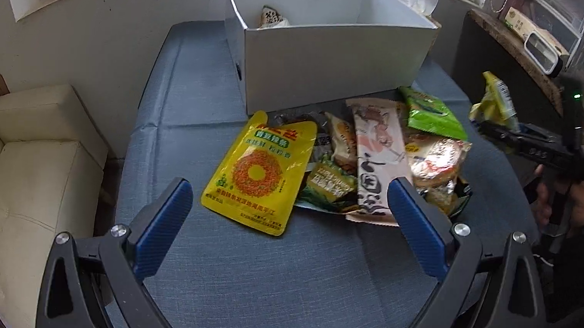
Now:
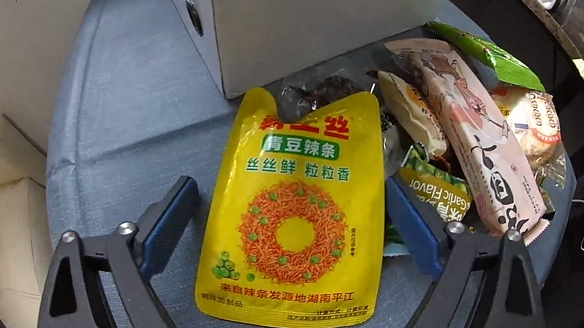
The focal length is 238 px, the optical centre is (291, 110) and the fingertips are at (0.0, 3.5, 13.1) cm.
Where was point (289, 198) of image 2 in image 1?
[258, 156]
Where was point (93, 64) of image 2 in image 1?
[175, 78]
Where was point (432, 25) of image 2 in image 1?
[400, 88]
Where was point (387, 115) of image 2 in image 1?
[328, 137]
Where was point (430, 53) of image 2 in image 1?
[370, 107]
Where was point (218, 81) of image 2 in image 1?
[245, 105]
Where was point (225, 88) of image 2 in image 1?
[247, 109]
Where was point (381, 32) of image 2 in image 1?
[352, 91]
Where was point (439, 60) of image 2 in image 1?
[372, 112]
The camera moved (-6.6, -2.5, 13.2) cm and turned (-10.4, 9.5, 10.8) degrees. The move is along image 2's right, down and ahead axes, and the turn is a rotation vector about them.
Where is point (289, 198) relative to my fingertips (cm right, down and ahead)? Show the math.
In image 1: (258, 156)
Lens distortion: small
Corrected for the turn = (258, 156) rotated by (10.4, -9.5, -10.8) degrees = (223, 122)
Disparity in y = 122 - 198 = -76 px
Pixels from centre = 122 - 110 = 12 px
Depth = (focal length · move down - pixels from centre · move ahead) / disparity = (238 · (-2.5) - 12 · 13.2) / (-76) = (-595 - 158.4) / (-76) = -753.4 / (-76) = 9.9 cm
Right of the camera = (x - centre x) · depth / focal length = (289 - 291) · 9.9 / 238 = -0.1 cm
Down from the camera = (y - centre y) · depth / focal length = (198 - 110) · 9.9 / 238 = 3.7 cm
Offset = (right, down, depth) - fingertips = (-0.1, 3.7, 9.9) - (0.0, 3.5, 13.1) = (-0.1, 0.2, -3.2) cm
Would closing now pinch that exact spot? maybe
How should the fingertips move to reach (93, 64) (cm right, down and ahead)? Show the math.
In image 1: (175, 78)
Lens distortion: too large to triangulate
Depth ≈ 15.4 cm
Right of the camera ≈ -17.8 cm
Down from the camera ≈ -4.2 cm
Offset = (right, down, depth) - fingertips = (-17.8, -4.2, 15.4) - (0.0, 3.5, 13.1) = (-17.8, -7.7, 2.3) cm
Would closing now pinch that exact spot? no
